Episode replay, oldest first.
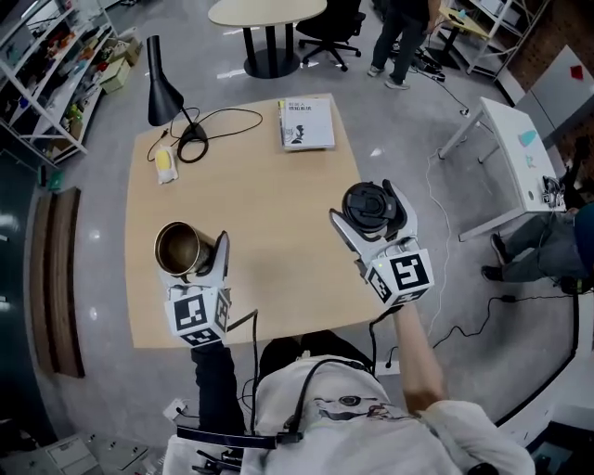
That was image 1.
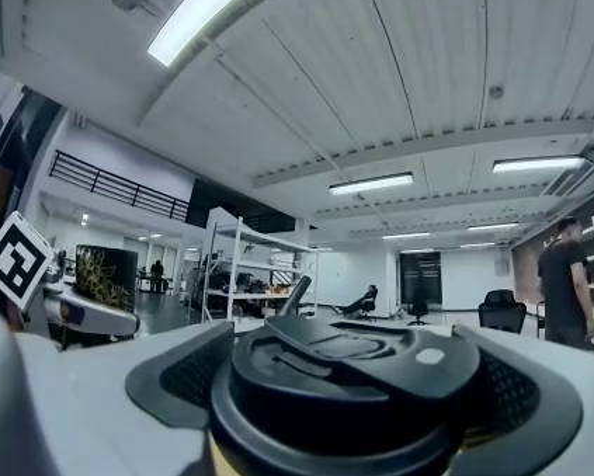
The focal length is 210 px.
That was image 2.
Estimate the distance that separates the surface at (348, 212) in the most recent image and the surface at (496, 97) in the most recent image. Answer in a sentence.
The surface at (496, 97) in the most recent image lies at a distance from the surface at (348, 212) in the most recent image of about 10.7 feet.

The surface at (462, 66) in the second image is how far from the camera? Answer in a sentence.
The photo places the surface at (462, 66) in the second image at a depth of 3.2 feet.

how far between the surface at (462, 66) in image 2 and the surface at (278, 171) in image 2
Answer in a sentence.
The distance from the surface at (462, 66) in image 2 to the surface at (278, 171) in image 2 is 8.6 feet.

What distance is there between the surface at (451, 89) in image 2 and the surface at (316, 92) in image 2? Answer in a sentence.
The real-world distance between the surface at (451, 89) in image 2 and the surface at (316, 92) in image 2 is approximately 3.8 feet.

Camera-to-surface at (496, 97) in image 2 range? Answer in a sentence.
The surface at (496, 97) in image 2 has a depth from the camera of 3.6 feet.

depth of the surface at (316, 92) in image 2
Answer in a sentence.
From the lens, the surface at (316, 92) in image 2 is about 5.3 feet away.

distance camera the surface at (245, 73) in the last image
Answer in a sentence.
The camera is separated from the surface at (245, 73) in the last image by 4.9 feet.

